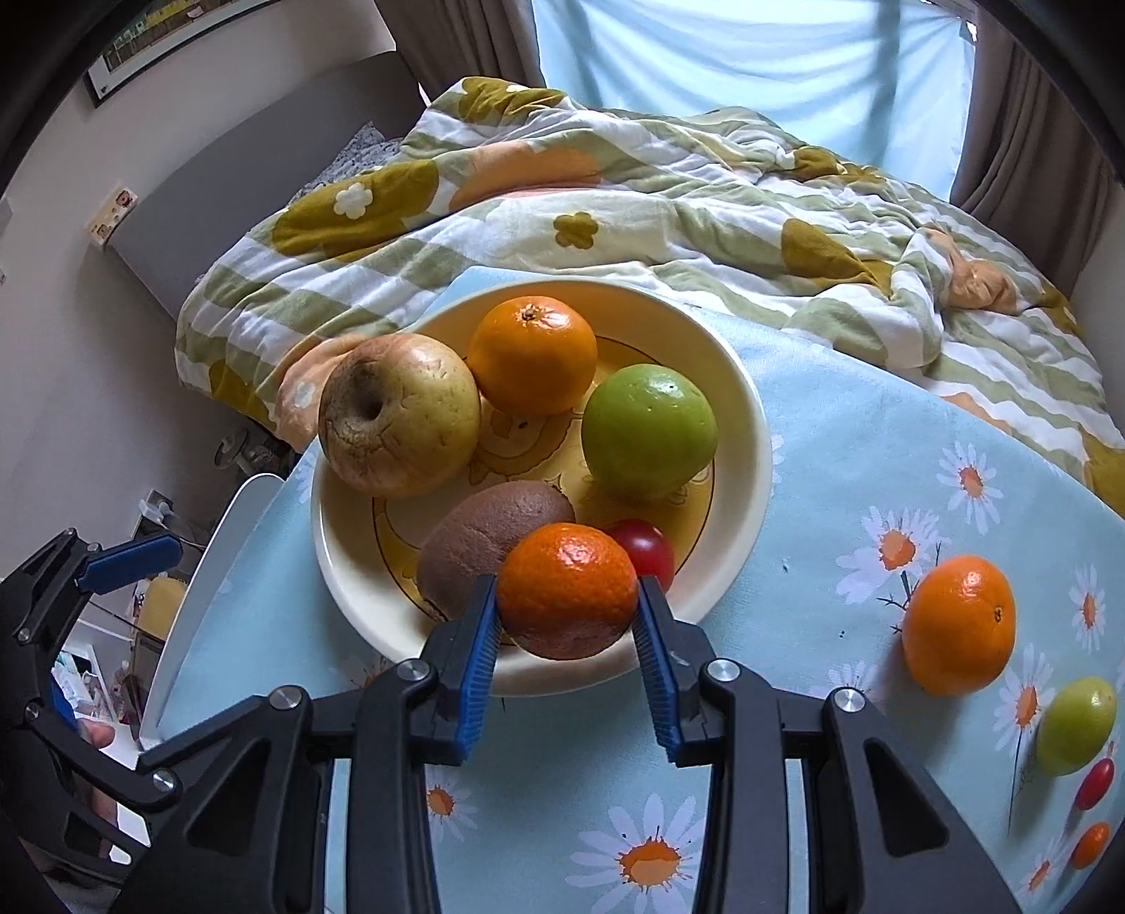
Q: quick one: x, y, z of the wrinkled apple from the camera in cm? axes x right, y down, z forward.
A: -6.1, -2.4, 15.0
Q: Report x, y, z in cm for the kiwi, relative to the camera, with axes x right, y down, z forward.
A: -2.6, 2.1, 14.2
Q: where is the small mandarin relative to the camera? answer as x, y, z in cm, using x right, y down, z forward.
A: 0.1, 2.6, 10.1
